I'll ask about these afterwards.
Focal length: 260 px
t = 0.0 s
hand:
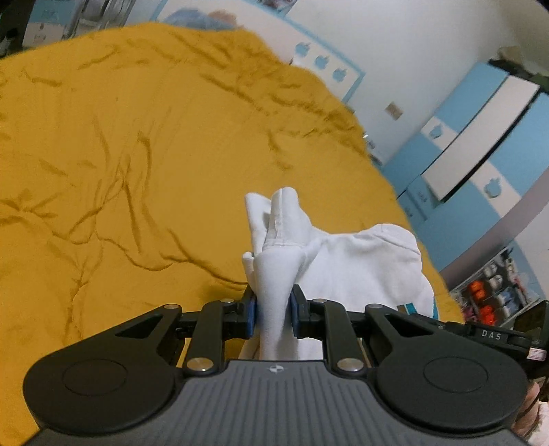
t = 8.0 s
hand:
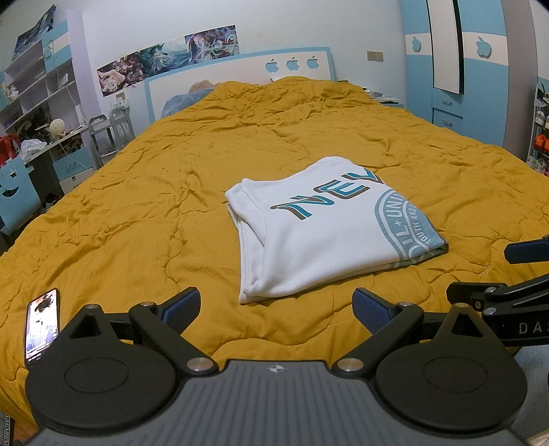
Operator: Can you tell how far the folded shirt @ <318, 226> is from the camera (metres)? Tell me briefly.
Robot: 0.29 metres or so.
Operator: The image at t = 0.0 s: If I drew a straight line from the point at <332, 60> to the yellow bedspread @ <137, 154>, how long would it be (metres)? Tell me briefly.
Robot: About 1.68 metres, straight-line.
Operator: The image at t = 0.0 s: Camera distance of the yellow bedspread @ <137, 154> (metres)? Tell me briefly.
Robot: Depth: 0.32 metres.
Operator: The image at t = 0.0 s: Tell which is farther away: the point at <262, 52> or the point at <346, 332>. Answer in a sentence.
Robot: The point at <262, 52> lies farther out.
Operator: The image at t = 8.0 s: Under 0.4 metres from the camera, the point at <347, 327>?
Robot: yes
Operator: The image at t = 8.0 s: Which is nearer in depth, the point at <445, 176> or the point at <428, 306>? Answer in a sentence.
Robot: The point at <428, 306> is in front.
